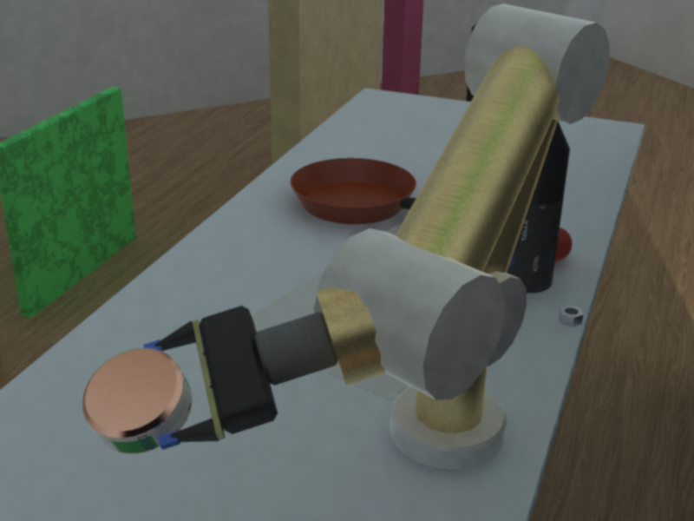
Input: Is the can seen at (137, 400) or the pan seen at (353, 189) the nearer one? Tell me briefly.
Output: I'd say the can.
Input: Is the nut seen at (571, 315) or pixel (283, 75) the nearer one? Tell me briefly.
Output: I'd say the nut seen at (571, 315).
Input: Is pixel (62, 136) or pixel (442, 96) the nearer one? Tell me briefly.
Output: I'd say pixel (62, 136).
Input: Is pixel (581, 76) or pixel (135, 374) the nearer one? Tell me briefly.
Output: I'd say pixel (135, 374).
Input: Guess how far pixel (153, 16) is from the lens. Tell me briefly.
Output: Pixel (153, 16) sits about 4.09 m away.
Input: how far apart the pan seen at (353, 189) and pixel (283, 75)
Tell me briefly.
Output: Estimated: 1.02 m.
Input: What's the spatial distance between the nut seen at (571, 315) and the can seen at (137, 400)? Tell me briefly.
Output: My estimate is 0.83 m.
